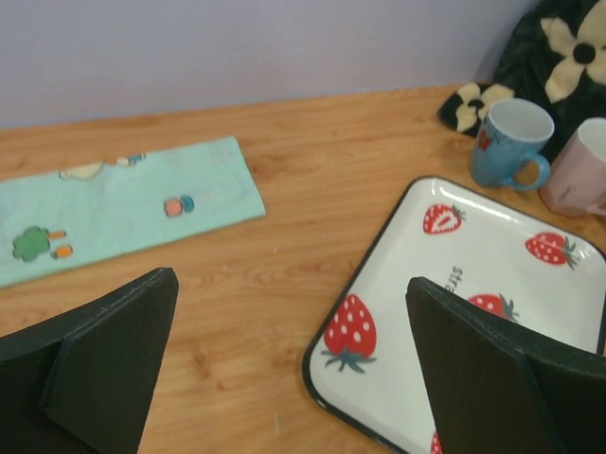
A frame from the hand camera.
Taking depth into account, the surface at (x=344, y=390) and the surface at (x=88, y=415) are 35.2 centimeters apart.
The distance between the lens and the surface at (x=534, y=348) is 8.3 centimeters.
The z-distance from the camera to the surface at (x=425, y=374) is 12.8 centimeters.
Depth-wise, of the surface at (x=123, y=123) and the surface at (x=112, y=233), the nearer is the surface at (x=112, y=233).
